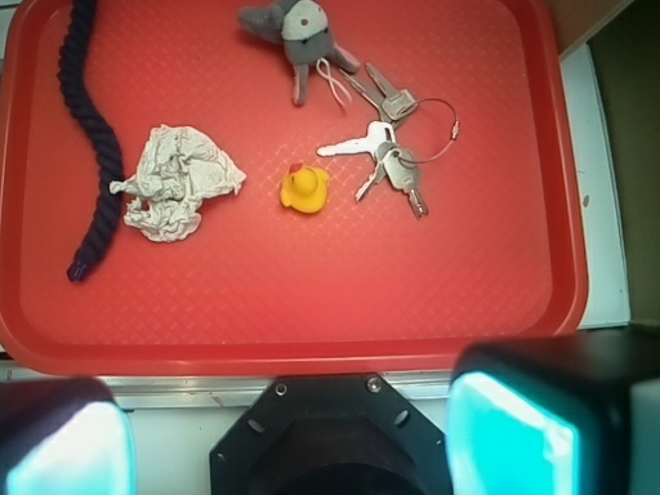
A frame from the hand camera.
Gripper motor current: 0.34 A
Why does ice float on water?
Ice floats because it is less dense than liquid water.
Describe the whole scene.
A red textured tray holds a dark rope, a crumpled piece of white paper or tissue, a small yellow rubber duck, a ring of metal keys and a grey plush toy at the top edge. Black gripper parts with glowing cyan surfaces are visible along the bottom of the view. The tray rests on a pale surface.
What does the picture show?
It shows a gripper camera's view of a red tray with a few small everyday objects spread out on it.
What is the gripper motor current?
0.34 A
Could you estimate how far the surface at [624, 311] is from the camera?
31.0 centimeters.
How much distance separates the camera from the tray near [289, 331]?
28.0 centimeters.
